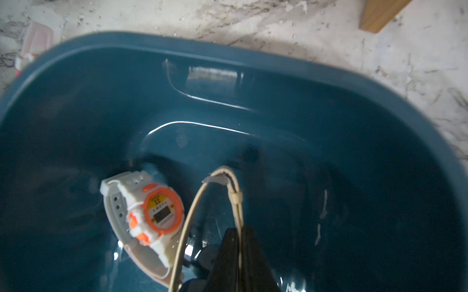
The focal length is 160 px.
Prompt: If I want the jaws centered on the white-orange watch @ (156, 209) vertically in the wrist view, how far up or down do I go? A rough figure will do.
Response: Should be 16 millimeters up.

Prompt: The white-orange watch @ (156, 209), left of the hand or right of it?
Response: Left, I think.

